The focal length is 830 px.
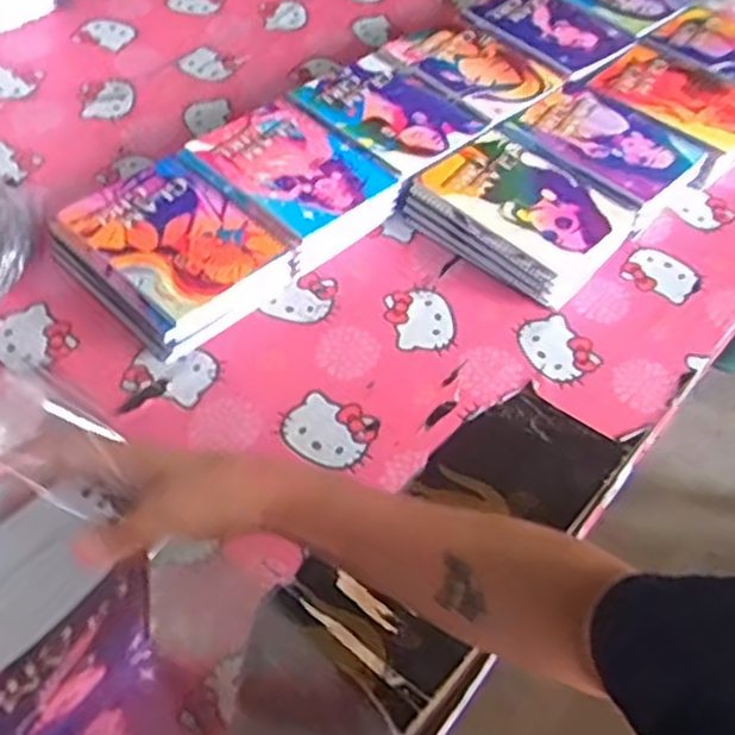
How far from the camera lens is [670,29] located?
1264 millimetres

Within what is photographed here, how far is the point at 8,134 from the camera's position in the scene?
97.7 cm

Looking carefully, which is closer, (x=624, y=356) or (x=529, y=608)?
(x=529, y=608)

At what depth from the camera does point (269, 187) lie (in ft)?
2.913

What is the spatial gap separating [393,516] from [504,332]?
0.424 metres

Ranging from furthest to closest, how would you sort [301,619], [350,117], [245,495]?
[350,117], [301,619], [245,495]

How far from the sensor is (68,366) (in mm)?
766

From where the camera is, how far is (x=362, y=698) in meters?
0.624

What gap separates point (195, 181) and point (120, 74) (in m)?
0.320

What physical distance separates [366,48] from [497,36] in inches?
7.44

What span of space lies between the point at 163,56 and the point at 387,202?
0.434 m

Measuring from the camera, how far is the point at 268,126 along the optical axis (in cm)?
96.4

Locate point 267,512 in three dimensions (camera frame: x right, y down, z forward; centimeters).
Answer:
(-5.8, 8.3, 47.9)

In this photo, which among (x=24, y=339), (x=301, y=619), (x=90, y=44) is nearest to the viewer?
(x=301, y=619)

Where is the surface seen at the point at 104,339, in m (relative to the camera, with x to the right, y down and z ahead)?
(-0.257, -0.027, 0.795)

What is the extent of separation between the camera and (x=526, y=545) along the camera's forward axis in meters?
0.482

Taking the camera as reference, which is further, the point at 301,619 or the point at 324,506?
the point at 301,619

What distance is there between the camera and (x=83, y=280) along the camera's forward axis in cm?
83.3

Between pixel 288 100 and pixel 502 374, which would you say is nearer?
pixel 502 374

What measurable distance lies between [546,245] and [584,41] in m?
0.459

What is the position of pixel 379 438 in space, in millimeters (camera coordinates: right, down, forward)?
(11, 65, 764)

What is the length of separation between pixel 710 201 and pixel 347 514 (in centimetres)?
80.2

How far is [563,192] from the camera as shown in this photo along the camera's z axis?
0.959m
